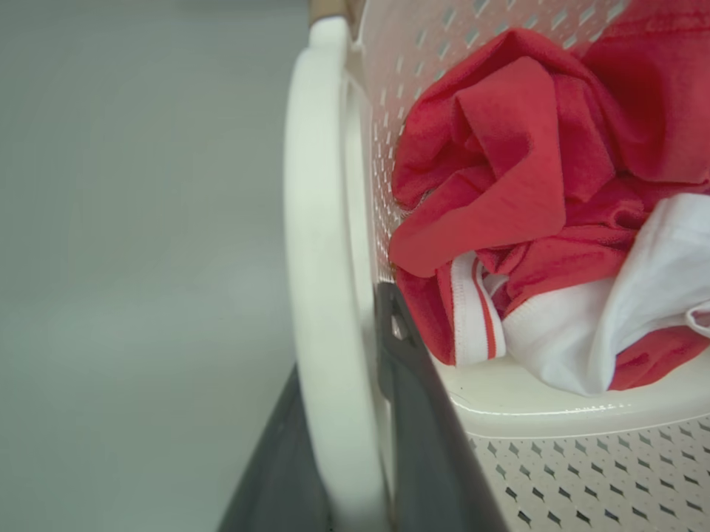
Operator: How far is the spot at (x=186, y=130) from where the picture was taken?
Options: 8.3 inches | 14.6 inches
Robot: 14.6 inches
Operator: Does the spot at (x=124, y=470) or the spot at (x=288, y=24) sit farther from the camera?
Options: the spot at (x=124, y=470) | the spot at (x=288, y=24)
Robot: the spot at (x=288, y=24)
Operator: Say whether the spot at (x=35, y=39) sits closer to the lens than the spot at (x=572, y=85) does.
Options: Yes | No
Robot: No
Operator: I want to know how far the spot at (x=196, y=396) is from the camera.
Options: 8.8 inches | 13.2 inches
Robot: 13.2 inches
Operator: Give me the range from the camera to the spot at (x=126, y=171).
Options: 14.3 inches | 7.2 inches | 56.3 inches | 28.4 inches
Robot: 14.3 inches
